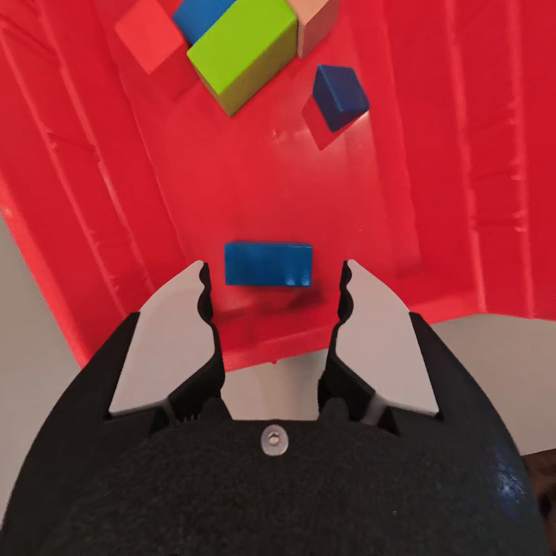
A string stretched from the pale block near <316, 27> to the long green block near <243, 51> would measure 48mm.
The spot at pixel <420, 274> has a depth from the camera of 185mm.
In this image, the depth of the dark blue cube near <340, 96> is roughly 142mm.
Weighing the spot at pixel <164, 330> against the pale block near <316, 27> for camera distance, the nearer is the spot at pixel <164, 330>.
